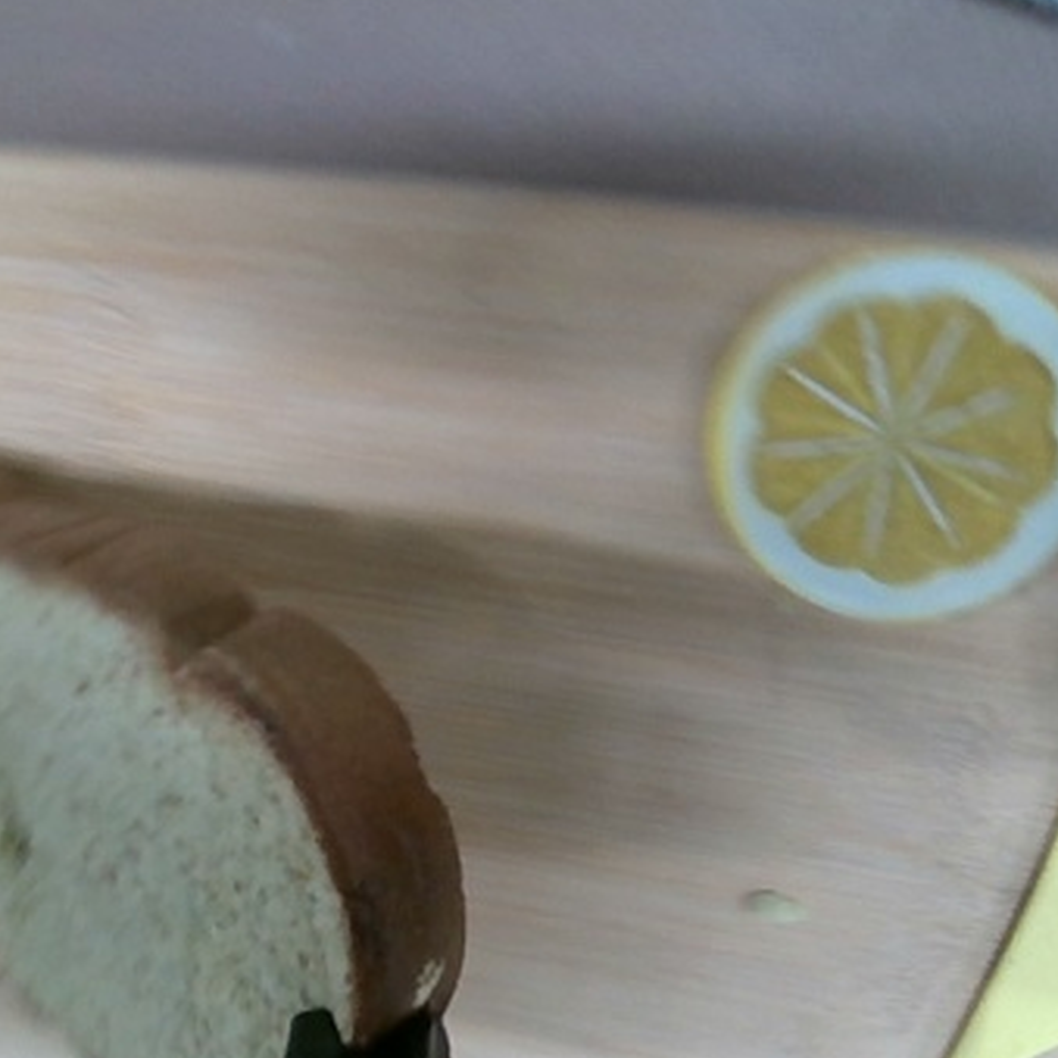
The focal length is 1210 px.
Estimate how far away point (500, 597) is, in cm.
21.5
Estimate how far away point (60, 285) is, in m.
0.211
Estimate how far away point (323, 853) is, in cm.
14.4
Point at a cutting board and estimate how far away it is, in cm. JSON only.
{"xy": [413, 394], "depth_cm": 20.4}
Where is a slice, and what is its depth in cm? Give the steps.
Location: (906, 419)
Opposite edges: (905, 254), (905, 616)
Size in pixels = 616 − 254 = 362 px
Actual size ≈ 5.7 cm
Distance from the camera = focal length × actual size ÷ size in pixels = 1210 × 5.7 ÷ 362 = 19.1 cm
